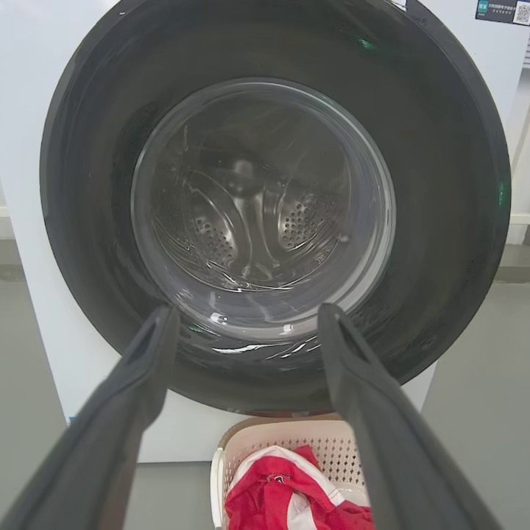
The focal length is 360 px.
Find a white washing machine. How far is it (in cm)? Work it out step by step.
Position in the image: (251, 152)
Edge pixels: (14, 230), (506, 230)
Size in the image = 506 - 14 = 492 px
Real size ~ 57.0 cm
Depth = focal length * real size / size in the image = 360 * 57.0 / 492 = 41.7 cm
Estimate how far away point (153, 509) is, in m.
0.61
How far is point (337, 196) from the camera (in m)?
0.47
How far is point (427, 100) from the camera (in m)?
0.34
